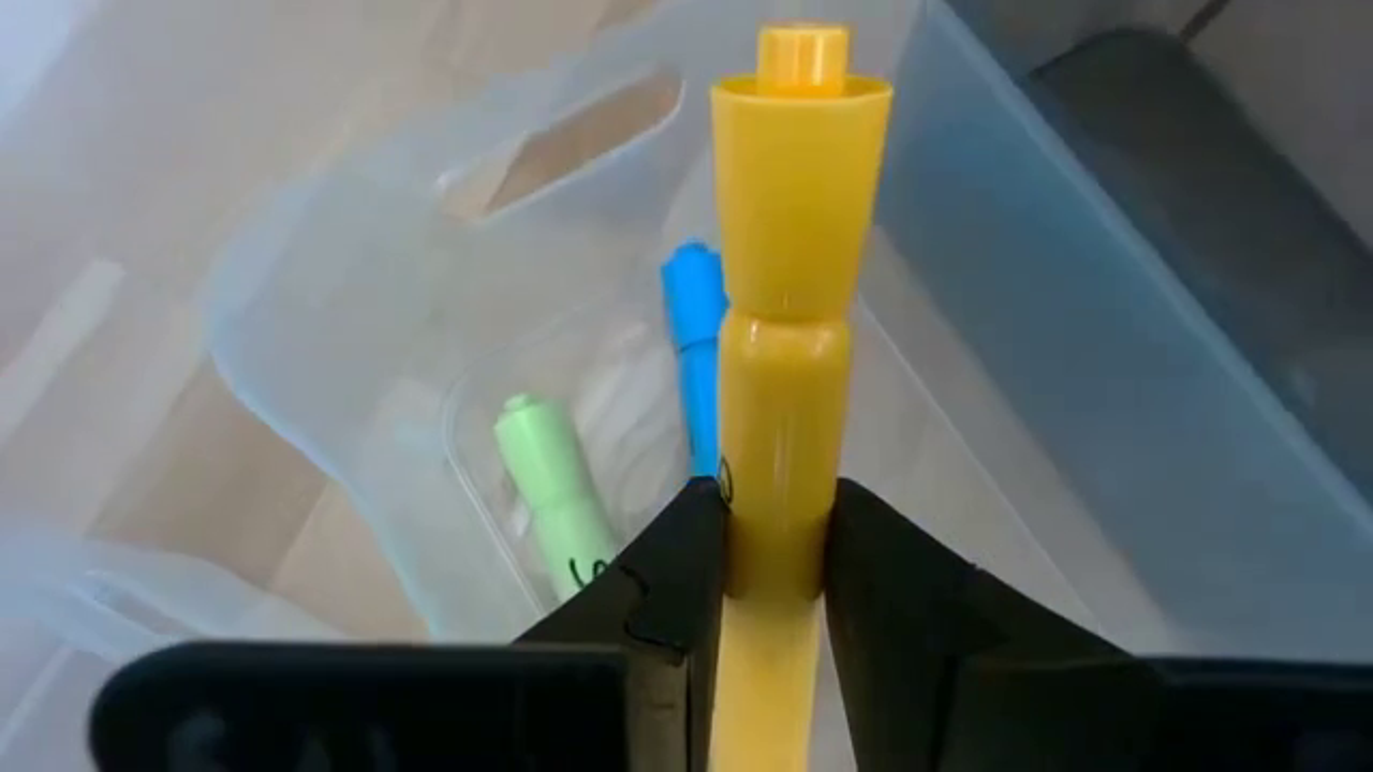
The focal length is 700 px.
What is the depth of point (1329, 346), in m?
0.203
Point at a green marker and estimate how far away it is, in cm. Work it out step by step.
Pixel: (537, 436)
Endpoints: (529, 502), (591, 477)
Apparent size = √((591 − 529)² + (502 − 477)²) = 67 px
Actual size ≈ 1.6 cm
Distance from the camera = focal length × actual size ÷ apparent size = 700 × 1.6 ÷ 67 = 16.7 cm
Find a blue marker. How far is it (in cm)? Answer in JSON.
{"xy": [694, 277], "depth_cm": 18.3}
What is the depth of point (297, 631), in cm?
17.4
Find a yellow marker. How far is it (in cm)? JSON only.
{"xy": [799, 114], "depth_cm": 7.0}
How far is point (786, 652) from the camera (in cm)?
9.9
